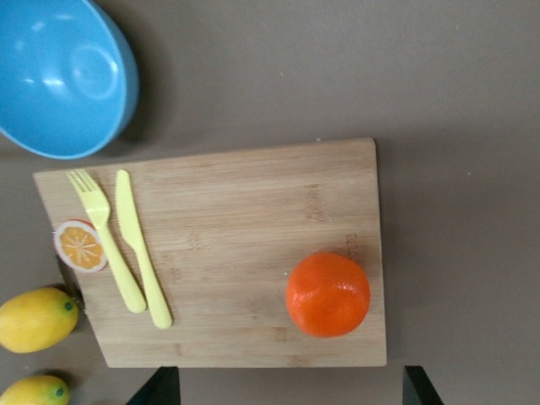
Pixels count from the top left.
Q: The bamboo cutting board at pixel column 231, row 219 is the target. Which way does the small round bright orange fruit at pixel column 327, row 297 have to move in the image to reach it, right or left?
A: left
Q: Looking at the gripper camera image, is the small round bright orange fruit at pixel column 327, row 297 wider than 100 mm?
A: no
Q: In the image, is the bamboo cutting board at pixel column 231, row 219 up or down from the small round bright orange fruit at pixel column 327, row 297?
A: up
